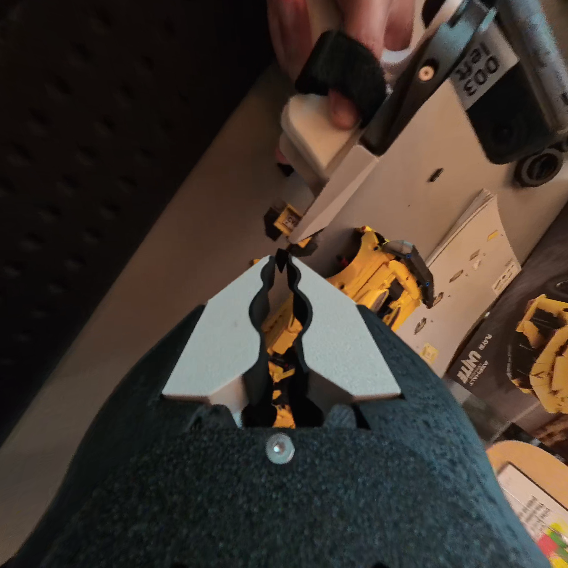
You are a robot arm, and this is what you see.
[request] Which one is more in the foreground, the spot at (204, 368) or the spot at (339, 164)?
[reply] the spot at (204, 368)
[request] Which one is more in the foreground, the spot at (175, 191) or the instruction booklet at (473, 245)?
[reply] the spot at (175, 191)
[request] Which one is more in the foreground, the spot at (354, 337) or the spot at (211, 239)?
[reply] the spot at (354, 337)
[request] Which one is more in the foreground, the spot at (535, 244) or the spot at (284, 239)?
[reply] the spot at (284, 239)
